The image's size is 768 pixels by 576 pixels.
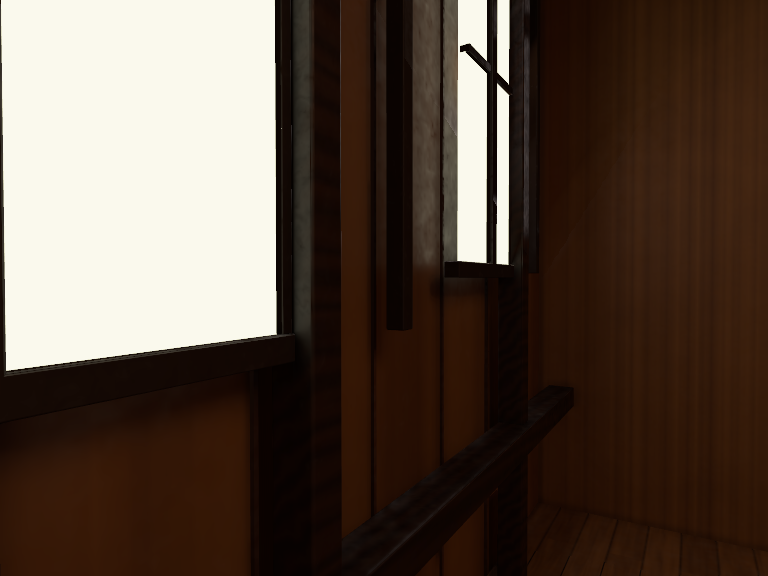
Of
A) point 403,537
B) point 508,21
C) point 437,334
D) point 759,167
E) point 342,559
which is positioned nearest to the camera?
point 342,559

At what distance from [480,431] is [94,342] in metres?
1.684

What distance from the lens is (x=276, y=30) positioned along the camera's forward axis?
90.0 cm

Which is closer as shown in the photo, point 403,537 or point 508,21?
point 403,537

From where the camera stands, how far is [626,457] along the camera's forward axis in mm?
2622

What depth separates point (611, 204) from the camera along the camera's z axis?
2639 millimetres

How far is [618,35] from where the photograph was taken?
2.610 metres

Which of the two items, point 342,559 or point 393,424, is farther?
point 393,424

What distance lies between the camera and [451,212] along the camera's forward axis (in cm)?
179.9

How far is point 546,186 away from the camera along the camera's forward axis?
9.189 feet

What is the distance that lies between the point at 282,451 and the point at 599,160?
2.343m

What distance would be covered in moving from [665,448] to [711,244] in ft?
3.275

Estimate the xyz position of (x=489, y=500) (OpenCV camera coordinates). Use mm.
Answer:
(437, 880, 2165)

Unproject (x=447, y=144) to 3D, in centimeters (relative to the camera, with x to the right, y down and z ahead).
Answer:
(21.4, -48.5, 176.5)

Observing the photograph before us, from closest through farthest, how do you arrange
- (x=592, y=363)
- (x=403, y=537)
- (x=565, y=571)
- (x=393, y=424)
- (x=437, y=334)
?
(x=403, y=537), (x=393, y=424), (x=437, y=334), (x=565, y=571), (x=592, y=363)

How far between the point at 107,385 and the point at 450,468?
1.168 metres

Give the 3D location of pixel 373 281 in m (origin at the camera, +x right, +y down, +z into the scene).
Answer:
(-0.027, -0.017, 1.343)

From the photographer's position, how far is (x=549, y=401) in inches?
95.64

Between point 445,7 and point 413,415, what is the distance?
1.333m

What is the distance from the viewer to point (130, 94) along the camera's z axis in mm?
672

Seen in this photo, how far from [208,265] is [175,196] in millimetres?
111

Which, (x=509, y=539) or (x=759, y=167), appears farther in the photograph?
(x=759, y=167)

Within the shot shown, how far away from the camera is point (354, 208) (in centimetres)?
128.4
